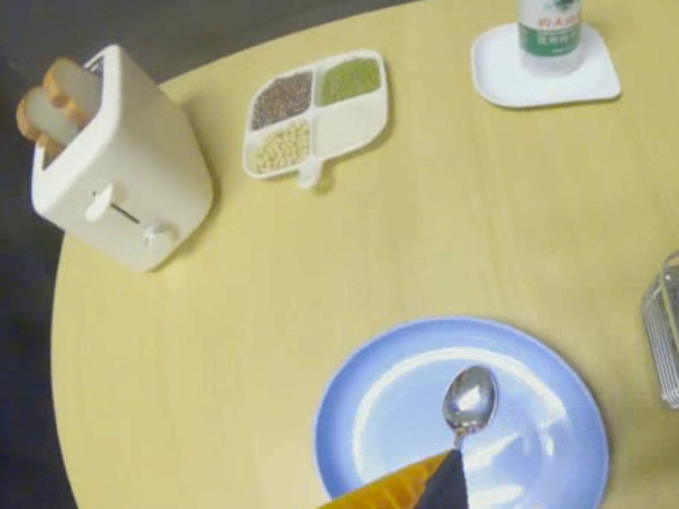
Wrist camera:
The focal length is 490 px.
In camera coordinates, the round pale-yellow wooden table at pixel (556,206) has a depth of 37.3 cm.
The distance from the camera to the surface at (341,200) is 45.9 cm.
In this image, the depth of the surface at (476,71) is roughly 45.6 cm.
The estimated depth of the surface at (305,77) from the camera is 53.1 cm.
